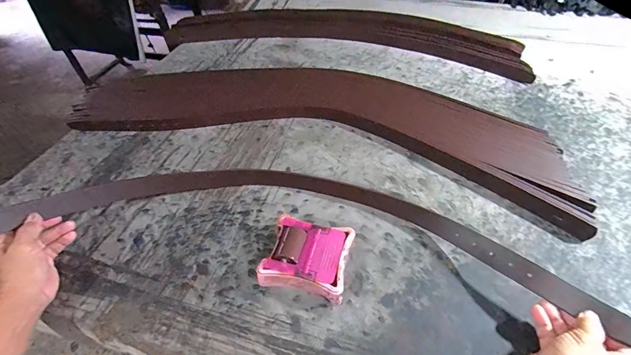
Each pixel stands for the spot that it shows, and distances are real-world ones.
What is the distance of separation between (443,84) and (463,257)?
0.467m

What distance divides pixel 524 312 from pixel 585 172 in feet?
1.046

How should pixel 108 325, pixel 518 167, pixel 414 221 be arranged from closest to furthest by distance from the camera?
pixel 108 325 → pixel 414 221 → pixel 518 167

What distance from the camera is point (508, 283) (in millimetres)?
448

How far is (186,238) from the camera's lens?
0.506 m

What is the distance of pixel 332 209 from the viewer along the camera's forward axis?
54.5 cm

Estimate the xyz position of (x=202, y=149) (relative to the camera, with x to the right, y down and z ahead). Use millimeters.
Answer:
(-228, -57, 652)

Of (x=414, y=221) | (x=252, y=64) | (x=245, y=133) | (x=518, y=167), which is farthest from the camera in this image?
(x=252, y=64)

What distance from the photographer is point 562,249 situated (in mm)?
487

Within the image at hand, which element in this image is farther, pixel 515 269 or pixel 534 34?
pixel 534 34

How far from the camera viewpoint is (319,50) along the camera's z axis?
35.49 inches

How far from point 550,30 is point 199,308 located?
1.136 metres

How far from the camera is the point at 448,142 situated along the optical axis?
0.628 metres

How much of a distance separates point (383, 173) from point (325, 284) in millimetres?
255

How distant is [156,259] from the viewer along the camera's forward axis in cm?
48.1

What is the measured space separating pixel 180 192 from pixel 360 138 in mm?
362

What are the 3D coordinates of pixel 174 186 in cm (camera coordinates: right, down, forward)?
(-24.6, 1.6, 56.4)

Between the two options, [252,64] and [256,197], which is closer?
[256,197]

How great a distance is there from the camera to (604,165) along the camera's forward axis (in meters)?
0.593

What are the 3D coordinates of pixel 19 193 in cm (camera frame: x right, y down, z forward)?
(-51.0, 2.7, 55.7)

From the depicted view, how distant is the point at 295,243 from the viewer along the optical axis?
461 mm

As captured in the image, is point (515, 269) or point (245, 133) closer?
point (515, 269)

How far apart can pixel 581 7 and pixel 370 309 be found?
1122 mm
